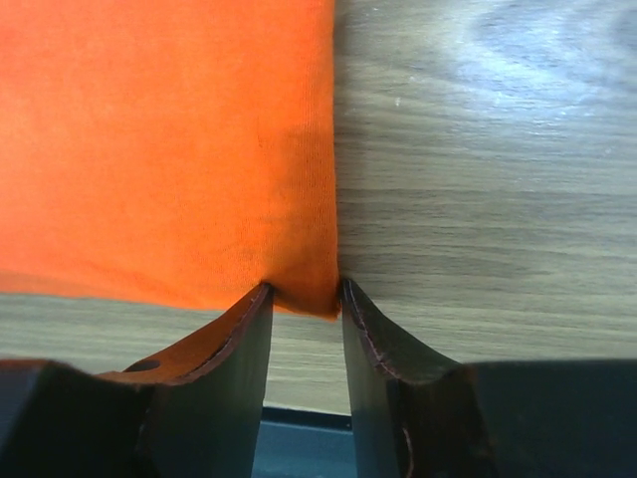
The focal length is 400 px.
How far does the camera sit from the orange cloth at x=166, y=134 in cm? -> Approx. 11.6 cm
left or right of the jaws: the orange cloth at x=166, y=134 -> Left
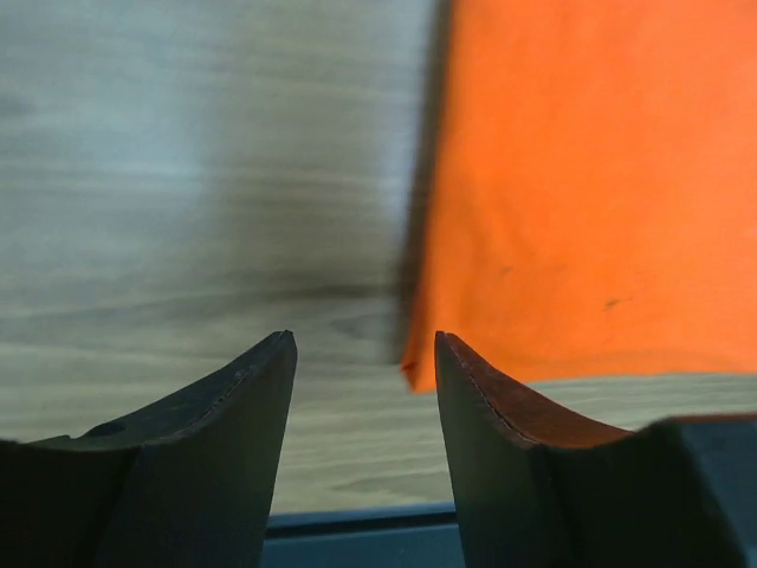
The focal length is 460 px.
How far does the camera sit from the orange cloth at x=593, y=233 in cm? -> Approx. 16.8 cm
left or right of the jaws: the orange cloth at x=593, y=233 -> Right
